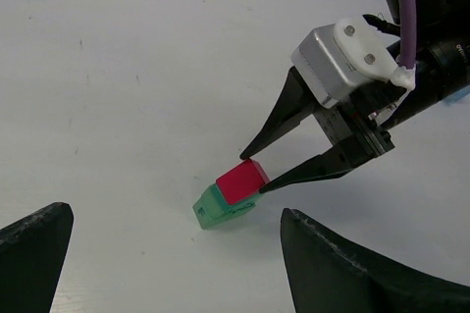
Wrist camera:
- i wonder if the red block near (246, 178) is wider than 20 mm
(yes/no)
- Yes.
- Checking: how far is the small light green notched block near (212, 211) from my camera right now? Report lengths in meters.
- Approximately 0.407 m.
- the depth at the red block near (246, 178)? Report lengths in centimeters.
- Approximately 37.0 cm.
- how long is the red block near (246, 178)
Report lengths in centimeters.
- Approximately 4.5 cm.
